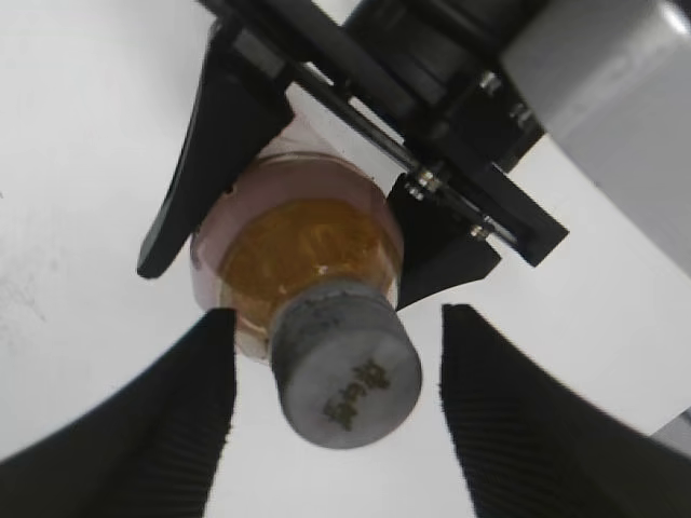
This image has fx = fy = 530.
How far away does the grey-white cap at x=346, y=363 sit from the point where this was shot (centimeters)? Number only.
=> 9.8
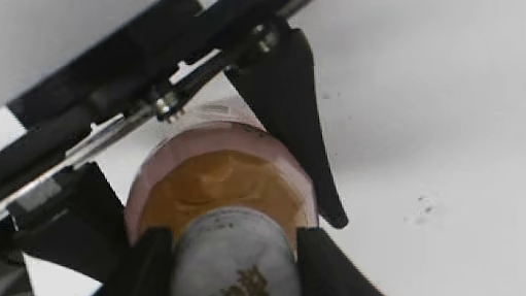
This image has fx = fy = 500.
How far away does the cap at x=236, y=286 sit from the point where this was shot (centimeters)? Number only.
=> 10.4
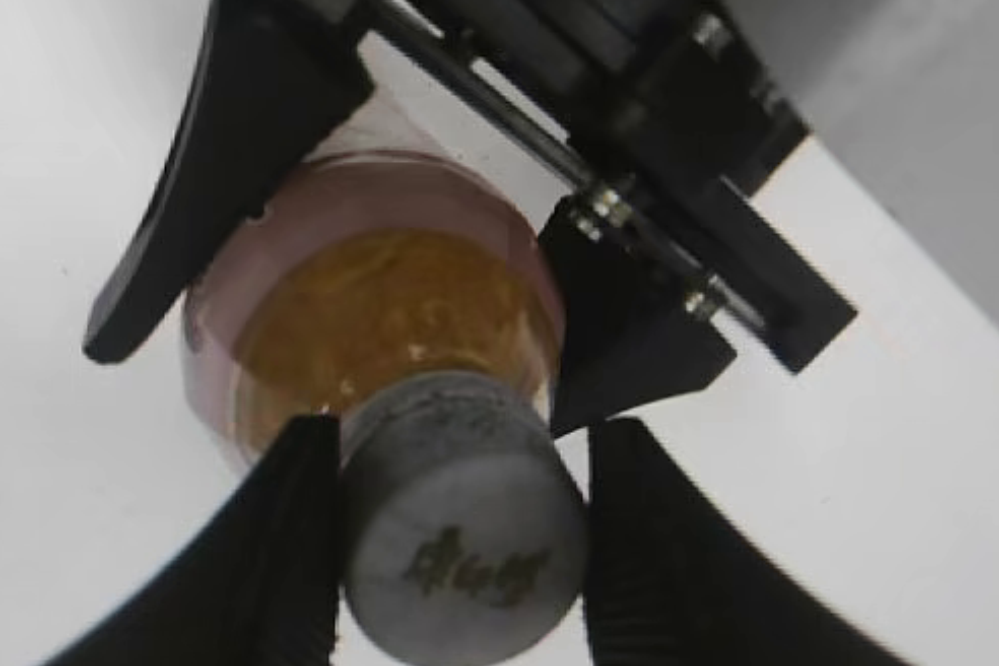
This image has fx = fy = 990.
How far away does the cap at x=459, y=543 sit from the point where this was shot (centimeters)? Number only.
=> 10.5
